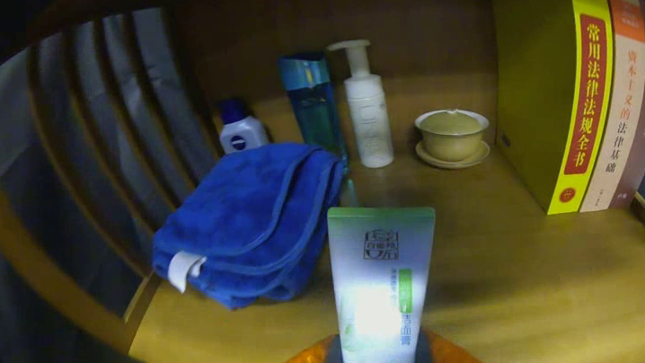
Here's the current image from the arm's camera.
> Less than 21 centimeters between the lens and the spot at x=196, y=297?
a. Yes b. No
b
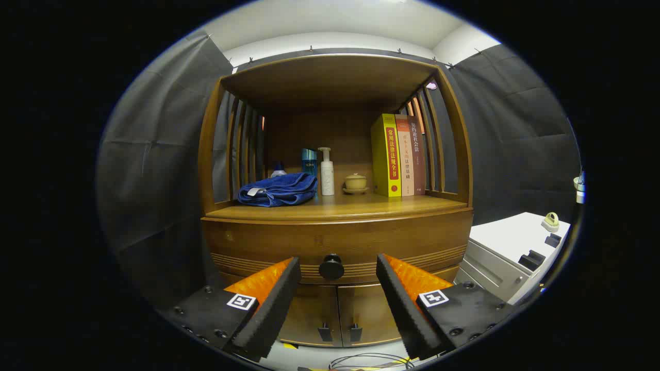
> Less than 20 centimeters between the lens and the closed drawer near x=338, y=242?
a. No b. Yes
a
